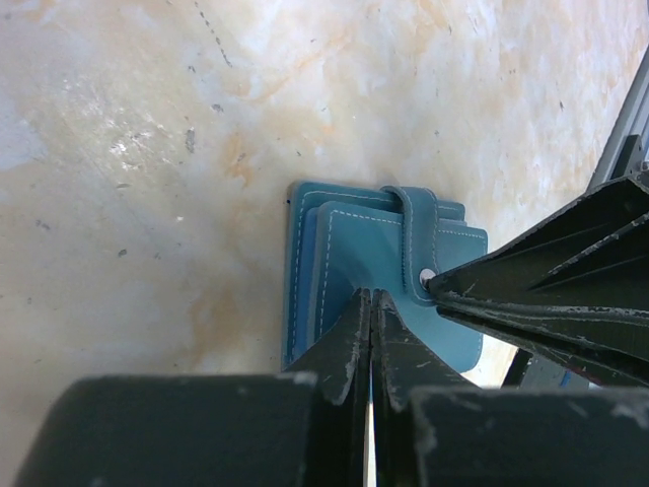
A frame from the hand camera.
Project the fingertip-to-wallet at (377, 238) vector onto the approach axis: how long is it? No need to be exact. Estimated 21 millimeters.
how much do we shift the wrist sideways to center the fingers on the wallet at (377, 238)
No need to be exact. Looks like 2 millimeters right.
